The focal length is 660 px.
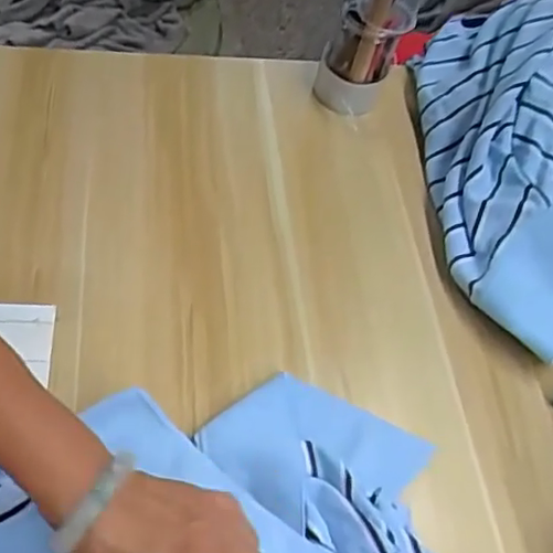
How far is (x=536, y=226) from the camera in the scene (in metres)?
0.706

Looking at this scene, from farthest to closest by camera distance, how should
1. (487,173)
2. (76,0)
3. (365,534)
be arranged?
(76,0) > (487,173) > (365,534)

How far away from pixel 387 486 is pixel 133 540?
0.904 feet

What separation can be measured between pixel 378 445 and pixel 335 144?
40.2 cm

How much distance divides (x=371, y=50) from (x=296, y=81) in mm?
124

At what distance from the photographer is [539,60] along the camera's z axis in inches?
29.81

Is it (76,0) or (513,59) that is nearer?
(513,59)

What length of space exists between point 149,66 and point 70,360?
15.30 inches

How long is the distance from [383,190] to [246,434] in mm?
351

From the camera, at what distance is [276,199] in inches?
31.54

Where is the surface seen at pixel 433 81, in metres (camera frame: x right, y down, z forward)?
(0.183, -0.238, 0.839)

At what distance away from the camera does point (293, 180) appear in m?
0.879

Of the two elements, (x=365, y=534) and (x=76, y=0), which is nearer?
(x=365, y=534)

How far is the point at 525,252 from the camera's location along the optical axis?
0.698m

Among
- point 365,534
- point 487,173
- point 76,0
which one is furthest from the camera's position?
point 76,0

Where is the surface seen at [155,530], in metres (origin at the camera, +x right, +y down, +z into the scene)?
(-0.064, 0.132, 0.337)

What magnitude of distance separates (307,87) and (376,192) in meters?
0.186

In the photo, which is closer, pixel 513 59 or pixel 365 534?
pixel 365 534

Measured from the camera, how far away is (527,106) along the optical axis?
74.5 cm

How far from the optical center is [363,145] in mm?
803

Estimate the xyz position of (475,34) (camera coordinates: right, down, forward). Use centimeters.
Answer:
(23.8, -30.0, 86.3)

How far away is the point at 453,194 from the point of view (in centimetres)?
74.2

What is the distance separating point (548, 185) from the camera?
0.718 meters
